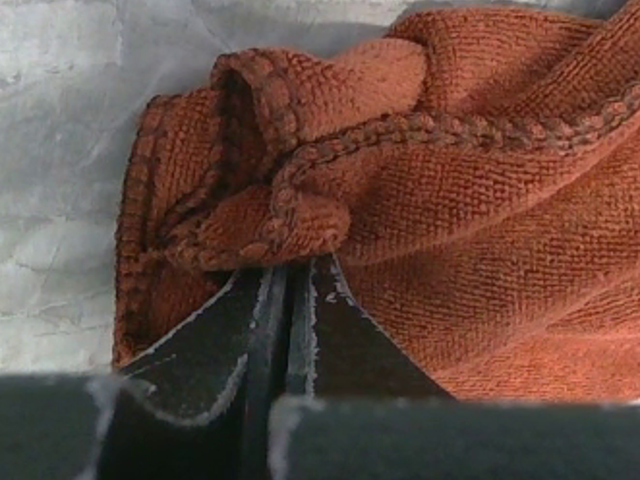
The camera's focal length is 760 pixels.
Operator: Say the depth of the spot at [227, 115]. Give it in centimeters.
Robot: 12.6 cm
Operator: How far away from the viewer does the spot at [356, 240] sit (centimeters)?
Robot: 13.2 cm
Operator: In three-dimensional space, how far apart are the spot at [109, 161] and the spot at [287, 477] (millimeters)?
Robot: 113 mm
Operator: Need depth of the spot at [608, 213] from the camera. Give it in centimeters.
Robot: 14.2 cm
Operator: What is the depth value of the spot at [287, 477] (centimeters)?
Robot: 3.3 cm
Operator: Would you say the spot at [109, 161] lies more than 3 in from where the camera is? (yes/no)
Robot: yes
